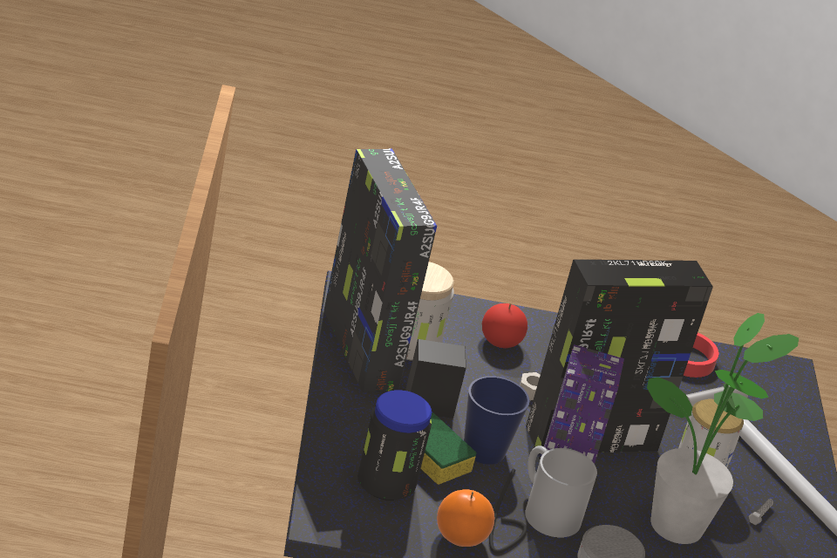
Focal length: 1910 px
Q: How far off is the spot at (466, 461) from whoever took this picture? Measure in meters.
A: 2.61 meters.
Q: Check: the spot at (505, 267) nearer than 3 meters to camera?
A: No.
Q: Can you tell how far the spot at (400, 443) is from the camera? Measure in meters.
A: 2.49 meters.
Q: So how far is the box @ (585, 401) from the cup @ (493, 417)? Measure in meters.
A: 0.13 meters.
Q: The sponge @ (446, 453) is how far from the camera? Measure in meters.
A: 2.61 meters.
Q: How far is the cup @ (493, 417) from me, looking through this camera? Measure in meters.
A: 2.60 meters.
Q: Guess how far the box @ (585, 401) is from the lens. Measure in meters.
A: 2.55 meters.
